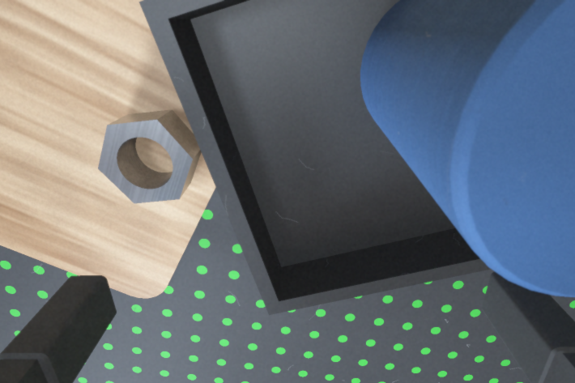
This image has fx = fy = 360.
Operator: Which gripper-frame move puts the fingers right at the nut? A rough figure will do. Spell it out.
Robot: left two inches, up one inch, forward one inch
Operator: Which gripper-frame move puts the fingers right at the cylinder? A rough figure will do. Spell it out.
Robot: right one inch, up two inches, back one inch
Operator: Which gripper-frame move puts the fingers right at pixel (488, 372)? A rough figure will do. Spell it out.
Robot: right four inches, down three inches, forward two inches
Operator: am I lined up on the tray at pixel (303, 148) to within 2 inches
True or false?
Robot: true
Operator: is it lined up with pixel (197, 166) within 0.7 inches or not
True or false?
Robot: false
